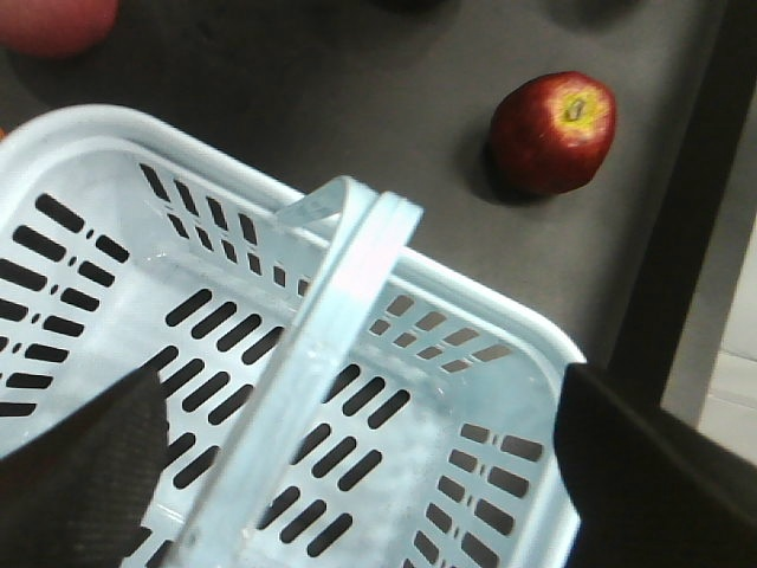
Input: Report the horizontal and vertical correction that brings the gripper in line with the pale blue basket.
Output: I'd say 4.3 inches to the left and 0.8 inches up.
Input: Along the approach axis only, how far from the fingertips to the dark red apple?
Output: 9.8 inches more.
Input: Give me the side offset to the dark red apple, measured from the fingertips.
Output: I'd say 4.7 inches to the right.
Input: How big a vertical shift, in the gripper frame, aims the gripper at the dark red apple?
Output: Moving 0.6 inches up aligns it.
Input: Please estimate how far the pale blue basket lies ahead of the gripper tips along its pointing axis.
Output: 6.3 inches from the fingertips.
